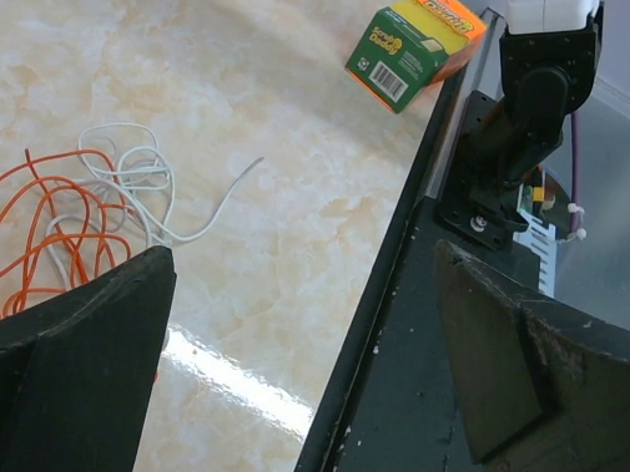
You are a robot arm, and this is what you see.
If the goal is to get the box seen at (421, 40) farther from the photo's vertical midline, should I tap its right or left side?
A. right
B. left
B

To come at the barcode from its side facing away from the gripper, should you approach it from its right or left, in the camera's view?
A. right
B. left
A

